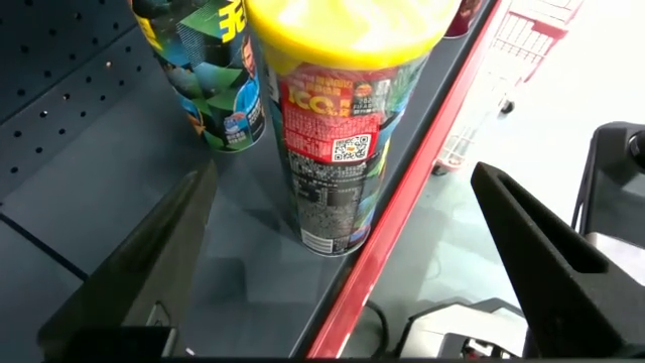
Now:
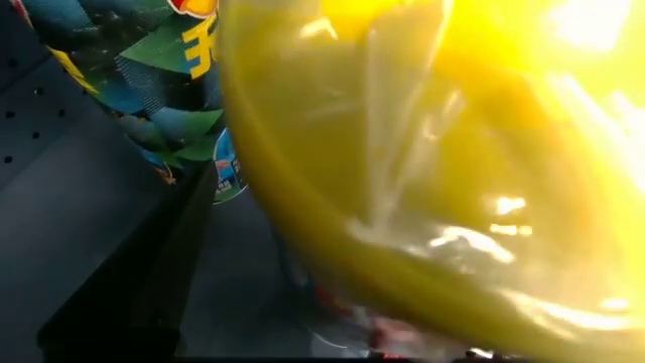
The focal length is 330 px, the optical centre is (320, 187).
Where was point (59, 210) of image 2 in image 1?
[117, 153]
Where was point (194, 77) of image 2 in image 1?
[223, 41]
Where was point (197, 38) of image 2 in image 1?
[227, 14]
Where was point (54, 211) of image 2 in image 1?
[113, 153]
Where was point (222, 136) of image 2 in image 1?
[241, 91]
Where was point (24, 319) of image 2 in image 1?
[91, 224]
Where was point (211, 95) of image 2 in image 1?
[234, 56]
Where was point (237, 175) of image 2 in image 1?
[251, 128]
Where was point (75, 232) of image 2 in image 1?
[127, 169]
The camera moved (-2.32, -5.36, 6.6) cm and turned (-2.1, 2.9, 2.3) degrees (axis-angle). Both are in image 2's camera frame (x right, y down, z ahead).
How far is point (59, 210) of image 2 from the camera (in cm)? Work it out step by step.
Match in image 1: (117, 153)
Lens distortion: small
Without the rotation = (117, 153) rotated by (2.1, -2.9, -2.3) degrees = (91, 148)
Parallax in y = 148 - 210 = -62 px
Pixels from centre = 148 - 187 = -39 px
Depth = (focal length · move down - pixels from centre · move ahead) / parallax = (330 · (-5.36) - (-39) · 6.6) / (-62) = (-1768.8 - (-257.4)) / (-62) = -1511.4 / (-62) = 24.4 cm
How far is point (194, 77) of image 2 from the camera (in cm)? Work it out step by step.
Match in image 1: (223, 41)
Lens distortion: small
Without the rotation = (223, 41) rotated by (2.1, -2.9, -2.3) degrees = (196, 28)
Parallax in y = 28 - 77 = -49 px
Pixels from centre = 28 - 187 = -159 px
Depth = (focal length · move down - pixels from centre · move ahead) / parallax = (330 · (-5.36) - (-159) · 6.6) / (-49) = (-1768.8 - (-1049.4)) / (-49) = -719.4 / (-49) = 14.7 cm
